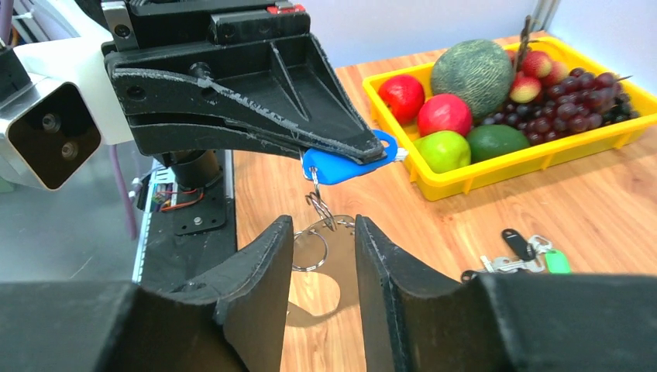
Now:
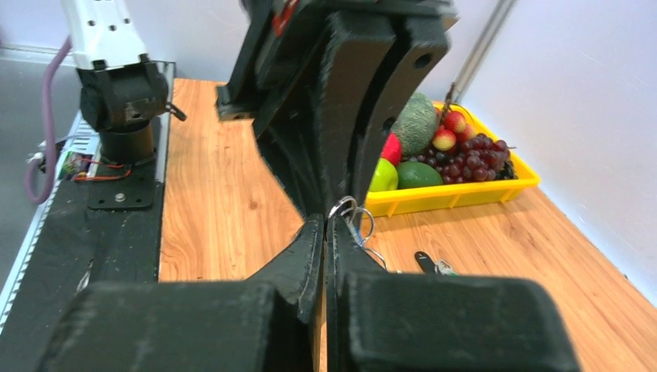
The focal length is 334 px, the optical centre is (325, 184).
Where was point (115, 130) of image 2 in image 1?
[181, 162]
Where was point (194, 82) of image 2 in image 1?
hidden
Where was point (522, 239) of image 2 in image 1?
[652, 193]
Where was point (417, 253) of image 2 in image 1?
[504, 232]
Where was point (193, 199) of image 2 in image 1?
[261, 209]
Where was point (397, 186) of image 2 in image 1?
[470, 159]
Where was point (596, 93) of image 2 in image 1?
out of view
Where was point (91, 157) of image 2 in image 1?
[171, 186]
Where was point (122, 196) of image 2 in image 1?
[199, 219]
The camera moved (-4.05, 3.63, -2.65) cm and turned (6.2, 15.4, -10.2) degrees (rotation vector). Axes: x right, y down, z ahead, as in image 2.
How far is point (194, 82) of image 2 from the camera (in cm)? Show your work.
In image 1: hidden, so can't triangulate
Depth ≈ 66.4 cm
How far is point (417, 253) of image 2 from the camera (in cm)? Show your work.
In image 1: (504, 232)
Lens distortion: small
Corrected for the turn = (504, 232) rotated by (-6.2, -15.4, 10.2) degrees = (391, 285)
Disparity in y = 285 - 253 = 32 px
Pixels from centre = 285 - 184 = 101 px
Depth = (focal length · move down - pixels from centre · move ahead) / disparity = (334 · 3.63 - 101 · (-2.65)) / 32 = (1212.42 - (-267.65)) / 32 = 1480.07 / 32 = 46.3 cm
